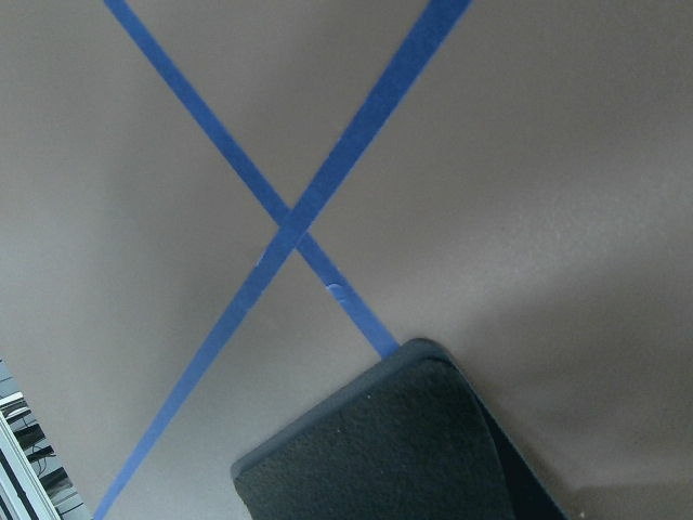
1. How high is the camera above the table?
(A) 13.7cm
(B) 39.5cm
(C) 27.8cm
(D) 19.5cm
A
